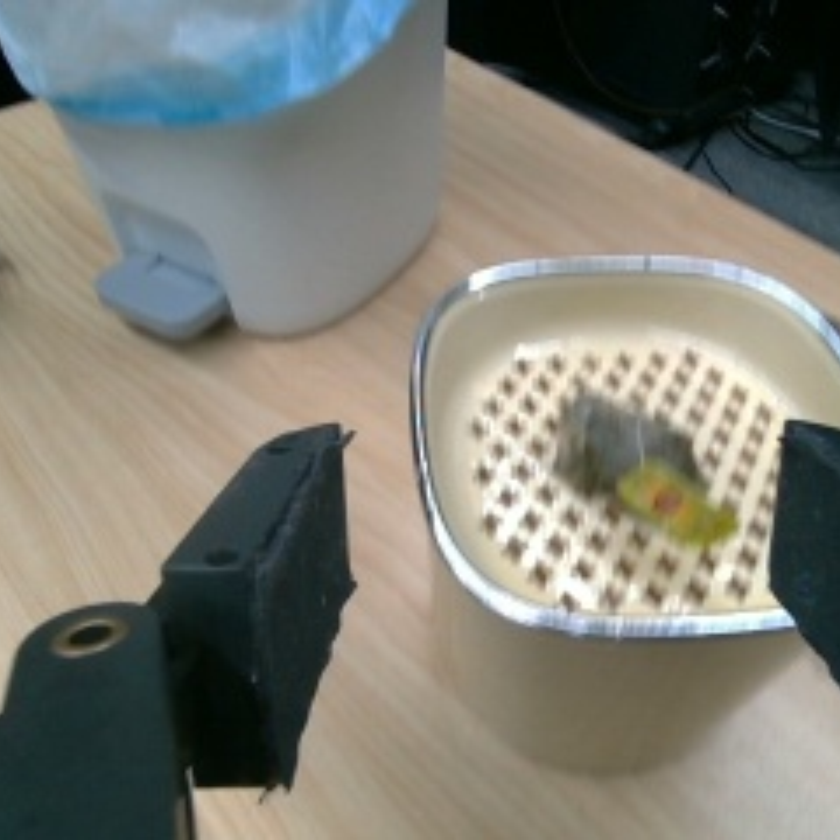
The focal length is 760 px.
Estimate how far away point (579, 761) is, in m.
0.271
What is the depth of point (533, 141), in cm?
57.8
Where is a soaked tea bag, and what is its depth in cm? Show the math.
Position in the image: (624, 460)
Opposite edges: (561, 426), (730, 511)
Apparent span = √((730 − 561)² + (511 − 426)²) = 189 px
Actual span ≈ 6.0 cm
Distance from the camera = focal length × actual span / apparent span = 760 × 6.0 / 189 = 24.1 cm
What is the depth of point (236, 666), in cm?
6.9
